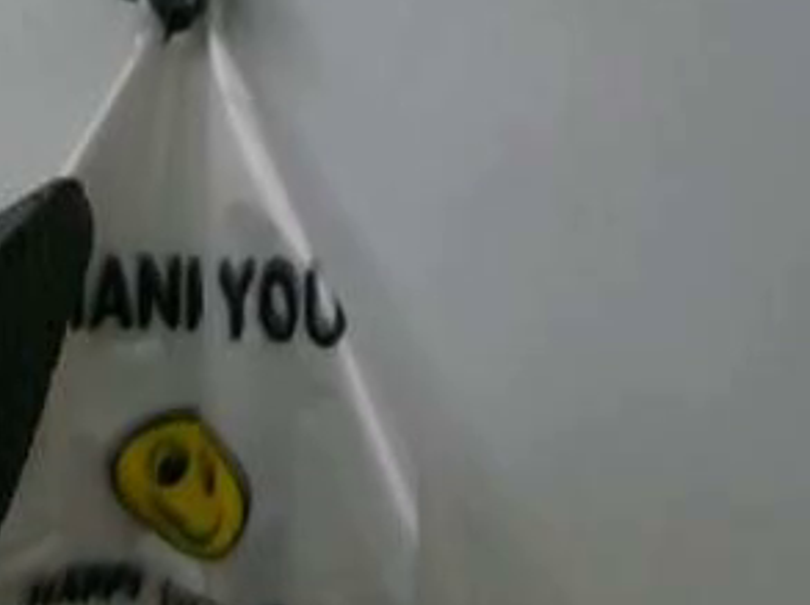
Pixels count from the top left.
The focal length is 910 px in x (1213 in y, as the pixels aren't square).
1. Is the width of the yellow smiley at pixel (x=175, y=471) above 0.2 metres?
nope
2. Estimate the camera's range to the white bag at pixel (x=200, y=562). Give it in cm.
52.7 centimetres
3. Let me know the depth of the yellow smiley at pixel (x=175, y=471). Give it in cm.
54.6 centimetres
